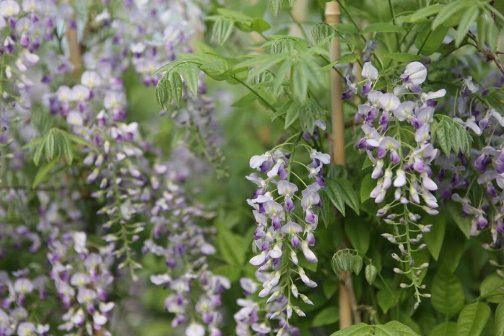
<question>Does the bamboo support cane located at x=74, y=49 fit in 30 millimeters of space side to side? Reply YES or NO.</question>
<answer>YES</answer>
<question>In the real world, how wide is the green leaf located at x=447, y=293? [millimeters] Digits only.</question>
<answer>35</answer>
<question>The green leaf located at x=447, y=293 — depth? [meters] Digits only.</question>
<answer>0.93</answer>
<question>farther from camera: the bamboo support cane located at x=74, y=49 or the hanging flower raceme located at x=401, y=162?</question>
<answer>bamboo support cane</answer>
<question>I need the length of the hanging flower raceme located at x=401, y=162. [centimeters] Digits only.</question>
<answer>22</answer>
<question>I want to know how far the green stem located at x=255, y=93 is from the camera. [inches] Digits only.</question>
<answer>33</answer>
